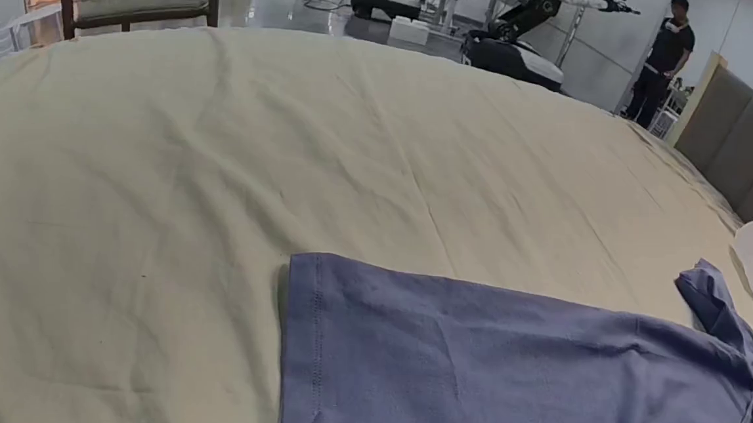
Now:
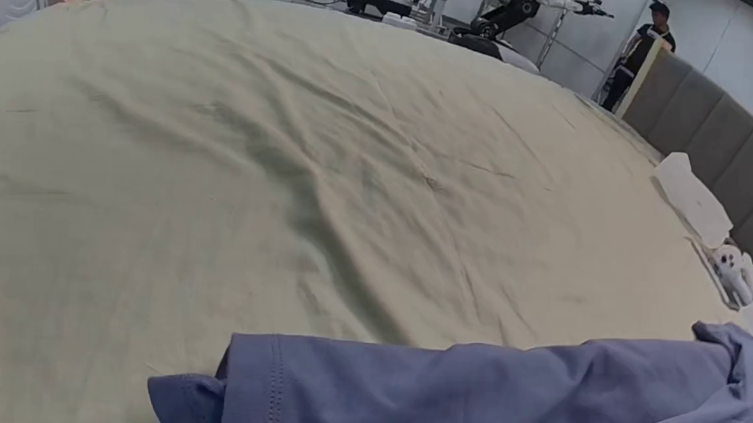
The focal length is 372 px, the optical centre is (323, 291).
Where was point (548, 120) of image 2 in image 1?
[633, 205]
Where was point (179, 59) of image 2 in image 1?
[90, 206]
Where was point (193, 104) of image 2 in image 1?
[92, 381]
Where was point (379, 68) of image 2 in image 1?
[419, 167]
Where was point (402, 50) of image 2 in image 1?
[441, 105]
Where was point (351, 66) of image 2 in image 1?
[377, 173]
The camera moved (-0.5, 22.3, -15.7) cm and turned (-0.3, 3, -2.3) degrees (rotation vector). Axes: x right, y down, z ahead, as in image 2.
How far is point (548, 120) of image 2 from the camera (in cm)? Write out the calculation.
In image 1: (633, 205)
Lens distortion: too large to triangulate
Estimated depth ≈ 58.2 cm
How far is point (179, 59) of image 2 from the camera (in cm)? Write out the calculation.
In image 1: (90, 206)
Lens distortion: too large to triangulate
Estimated depth ≈ 39.3 cm
